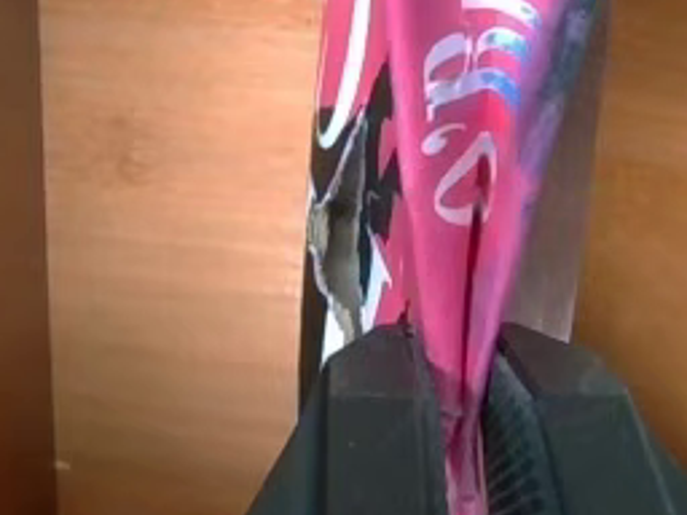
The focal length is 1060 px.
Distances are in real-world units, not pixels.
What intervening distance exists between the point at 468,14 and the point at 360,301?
0.040m

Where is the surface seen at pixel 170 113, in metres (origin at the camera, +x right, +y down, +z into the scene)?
(-0.050, -0.041, 0.307)

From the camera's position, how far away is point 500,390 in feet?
0.279

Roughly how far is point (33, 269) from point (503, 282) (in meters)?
0.256

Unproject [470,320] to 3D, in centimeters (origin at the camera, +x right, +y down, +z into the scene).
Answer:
(1.1, 0.5, 9.0)

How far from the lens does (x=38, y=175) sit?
0.319 meters

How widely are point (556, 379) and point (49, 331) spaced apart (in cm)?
28.0

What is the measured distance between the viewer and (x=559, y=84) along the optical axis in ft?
0.286

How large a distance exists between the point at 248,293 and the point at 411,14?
0.778 feet

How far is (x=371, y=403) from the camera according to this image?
0.252ft

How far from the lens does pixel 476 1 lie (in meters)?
0.086

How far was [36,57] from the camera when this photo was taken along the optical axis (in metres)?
0.307

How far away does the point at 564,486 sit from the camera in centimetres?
6.9

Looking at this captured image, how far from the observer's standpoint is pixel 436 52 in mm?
88

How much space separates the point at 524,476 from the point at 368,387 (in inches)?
0.52

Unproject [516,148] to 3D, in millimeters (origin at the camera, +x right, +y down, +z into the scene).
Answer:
(14, -9, 87)

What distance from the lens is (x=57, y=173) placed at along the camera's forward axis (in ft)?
1.053
